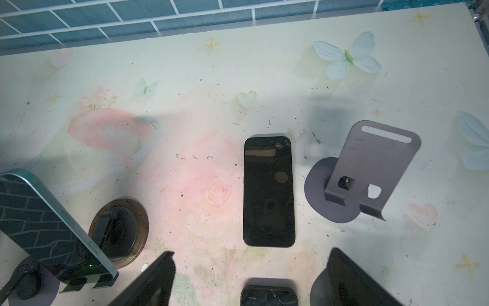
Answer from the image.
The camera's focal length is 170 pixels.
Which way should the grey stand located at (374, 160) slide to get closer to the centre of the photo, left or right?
left
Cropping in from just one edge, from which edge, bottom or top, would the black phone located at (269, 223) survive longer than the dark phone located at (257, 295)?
bottom
